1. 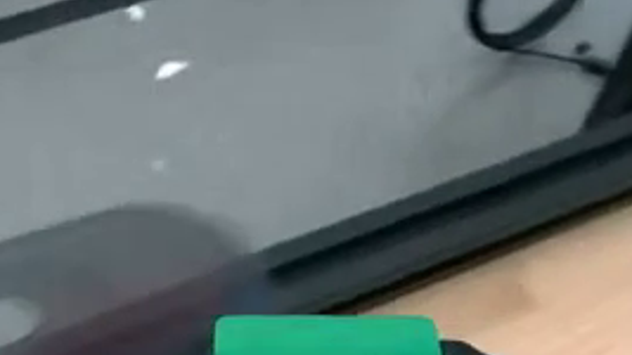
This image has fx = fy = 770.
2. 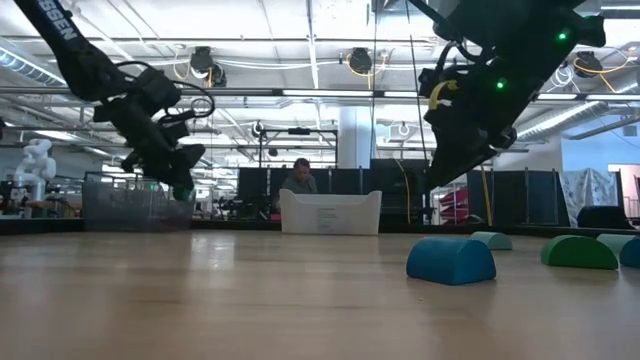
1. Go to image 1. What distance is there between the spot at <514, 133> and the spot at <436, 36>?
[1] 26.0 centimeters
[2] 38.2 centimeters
1
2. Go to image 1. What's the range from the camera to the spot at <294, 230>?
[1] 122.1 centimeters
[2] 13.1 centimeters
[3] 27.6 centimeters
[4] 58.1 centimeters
1
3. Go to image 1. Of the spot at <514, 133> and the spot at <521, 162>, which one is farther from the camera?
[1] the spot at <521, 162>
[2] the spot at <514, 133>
2
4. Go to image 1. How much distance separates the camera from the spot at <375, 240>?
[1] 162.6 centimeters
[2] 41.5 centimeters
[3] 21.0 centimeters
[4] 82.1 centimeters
3
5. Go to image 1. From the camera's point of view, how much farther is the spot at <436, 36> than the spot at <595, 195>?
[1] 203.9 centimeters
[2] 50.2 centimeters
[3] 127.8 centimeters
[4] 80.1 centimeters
3
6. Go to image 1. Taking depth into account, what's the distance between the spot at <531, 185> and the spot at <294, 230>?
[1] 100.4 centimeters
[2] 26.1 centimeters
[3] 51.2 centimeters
1
